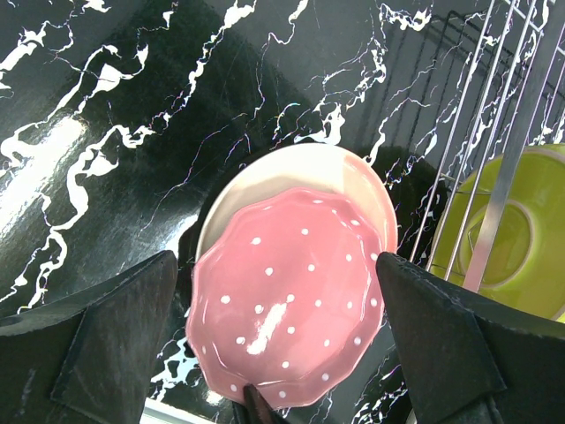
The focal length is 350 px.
lateral move to align with the lime-green plate located at 524,274 (m; count left as positive):
-0.184
the lime-green plate located at 524,274 forward separation from the gripper tips along the gripper's axis (m):
0.052
the pink plate located at 285,317 distance along gripper axis (m):
0.047
